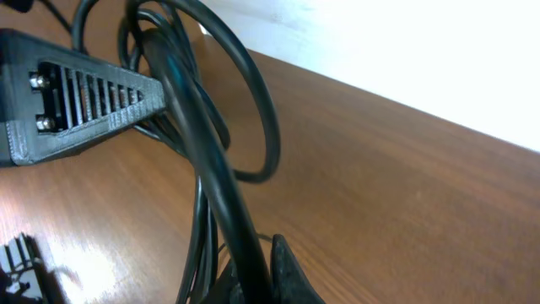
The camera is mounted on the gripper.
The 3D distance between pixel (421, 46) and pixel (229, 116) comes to 44.6cm.
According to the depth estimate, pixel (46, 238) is 55.9cm from the camera.
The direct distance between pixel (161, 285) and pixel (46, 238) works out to 30.1cm.
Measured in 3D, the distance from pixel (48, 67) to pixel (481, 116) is 63.5cm.
